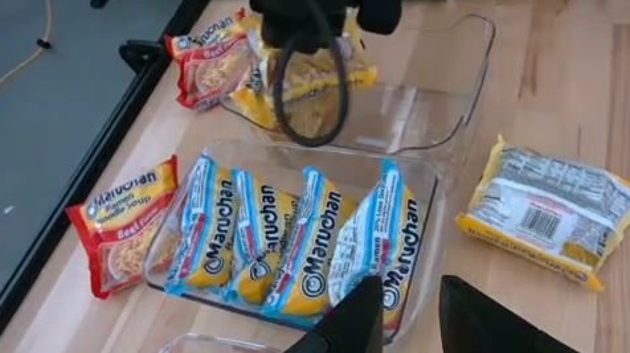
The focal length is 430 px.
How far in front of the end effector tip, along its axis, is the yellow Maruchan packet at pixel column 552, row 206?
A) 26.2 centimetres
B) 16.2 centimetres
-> A) 26.2 centimetres
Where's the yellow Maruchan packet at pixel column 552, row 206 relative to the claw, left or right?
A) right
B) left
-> A) right
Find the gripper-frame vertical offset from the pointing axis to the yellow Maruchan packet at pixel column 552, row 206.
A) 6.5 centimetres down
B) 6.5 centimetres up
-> A) 6.5 centimetres down
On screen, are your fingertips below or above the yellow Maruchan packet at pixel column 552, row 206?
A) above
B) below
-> B) below
